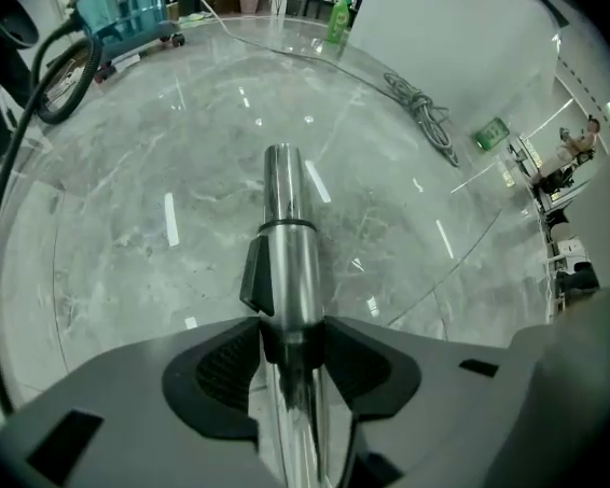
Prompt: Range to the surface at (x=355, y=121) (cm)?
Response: 21.4 cm, roughly.

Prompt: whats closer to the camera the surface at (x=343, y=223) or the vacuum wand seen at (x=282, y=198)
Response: Closer: the vacuum wand seen at (x=282, y=198)

